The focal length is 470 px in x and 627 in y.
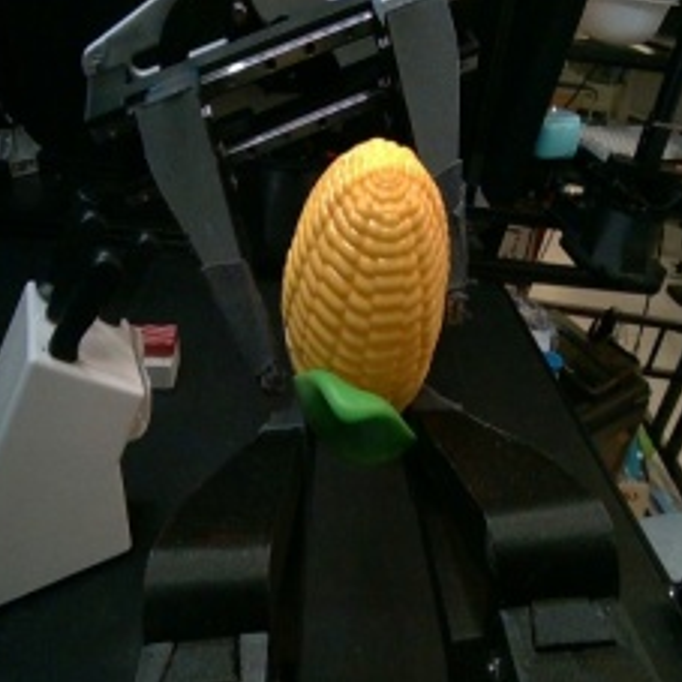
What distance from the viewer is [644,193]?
0.651m

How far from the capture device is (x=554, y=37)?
0.693 meters

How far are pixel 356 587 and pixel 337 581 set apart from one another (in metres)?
0.014

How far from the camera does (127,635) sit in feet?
1.004

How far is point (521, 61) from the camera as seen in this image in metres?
0.718

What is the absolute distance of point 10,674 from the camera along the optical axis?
11.15 inches

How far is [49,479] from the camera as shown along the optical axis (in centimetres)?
28.4

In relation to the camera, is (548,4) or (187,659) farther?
(548,4)

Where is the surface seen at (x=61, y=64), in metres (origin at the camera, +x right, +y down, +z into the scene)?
(-0.401, -0.298, 0.670)

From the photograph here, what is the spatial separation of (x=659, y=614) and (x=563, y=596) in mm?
385

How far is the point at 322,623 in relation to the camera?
1.075 feet

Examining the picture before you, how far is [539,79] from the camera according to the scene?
28.39 inches

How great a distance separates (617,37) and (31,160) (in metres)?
1.028

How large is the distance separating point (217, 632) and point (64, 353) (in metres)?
0.237

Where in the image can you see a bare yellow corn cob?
(368, 259)

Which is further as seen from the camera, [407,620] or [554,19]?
[554,19]

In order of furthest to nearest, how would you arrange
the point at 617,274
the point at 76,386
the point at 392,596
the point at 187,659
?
the point at 617,274 > the point at 392,596 > the point at 76,386 > the point at 187,659

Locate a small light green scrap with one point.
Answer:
[353, 416]

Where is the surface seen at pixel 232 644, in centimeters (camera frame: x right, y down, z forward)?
(-1.6, 3.4, 7.1)
